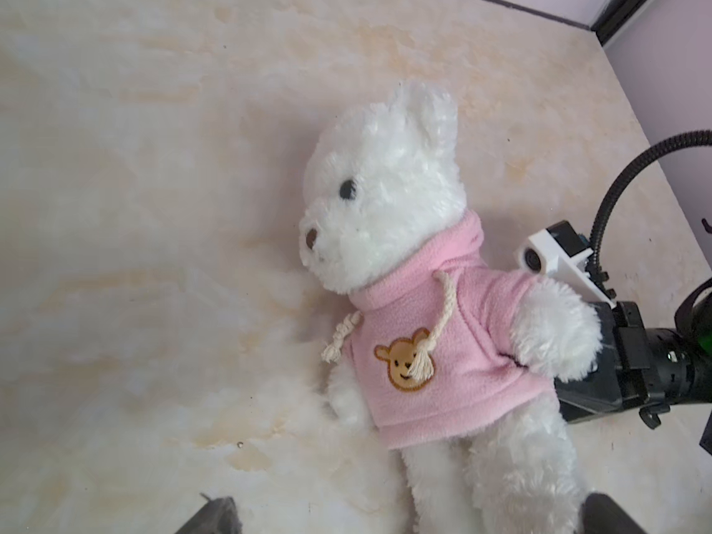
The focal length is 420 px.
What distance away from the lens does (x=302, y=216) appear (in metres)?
0.359

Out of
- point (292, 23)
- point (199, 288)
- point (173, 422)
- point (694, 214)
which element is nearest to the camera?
point (173, 422)

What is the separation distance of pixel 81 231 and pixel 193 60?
17.1 centimetres

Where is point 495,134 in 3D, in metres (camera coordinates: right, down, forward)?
(0.171, -0.149, 0.494)

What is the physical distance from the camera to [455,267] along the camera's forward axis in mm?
247

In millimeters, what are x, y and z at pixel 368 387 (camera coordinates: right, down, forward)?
(9, 70, 259)

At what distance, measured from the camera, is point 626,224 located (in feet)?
1.714

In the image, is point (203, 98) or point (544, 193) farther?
point (544, 193)

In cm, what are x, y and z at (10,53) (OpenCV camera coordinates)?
(-23.9, -13.9, 33.1)

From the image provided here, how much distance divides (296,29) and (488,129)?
0.771 feet

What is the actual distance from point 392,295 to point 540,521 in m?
0.137

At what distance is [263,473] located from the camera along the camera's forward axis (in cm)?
27.4

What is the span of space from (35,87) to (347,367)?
0.286m

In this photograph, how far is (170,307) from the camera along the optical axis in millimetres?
297

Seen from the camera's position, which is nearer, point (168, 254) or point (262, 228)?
point (168, 254)

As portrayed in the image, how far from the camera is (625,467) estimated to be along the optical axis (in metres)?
0.371

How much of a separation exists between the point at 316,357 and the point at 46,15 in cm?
31.5

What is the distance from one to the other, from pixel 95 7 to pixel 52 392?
286 millimetres

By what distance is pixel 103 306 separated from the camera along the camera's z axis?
284 millimetres

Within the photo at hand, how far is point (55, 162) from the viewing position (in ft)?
1.020

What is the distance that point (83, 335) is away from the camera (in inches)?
10.82

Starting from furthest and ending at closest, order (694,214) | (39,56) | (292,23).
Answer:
(694,214) → (292,23) → (39,56)

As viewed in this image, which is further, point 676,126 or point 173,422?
point 676,126
